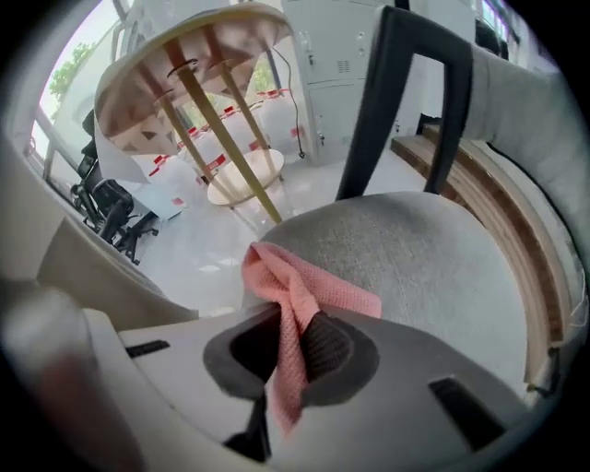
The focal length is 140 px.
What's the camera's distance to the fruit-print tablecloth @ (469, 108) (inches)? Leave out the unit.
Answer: can't see any fruit-print tablecloth
Compute the norm of the vector from point (268, 271) to the seat @ (416, 268). Use inches. Leave out the unit.
Answer: 5.1
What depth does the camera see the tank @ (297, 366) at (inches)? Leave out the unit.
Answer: no tank visible
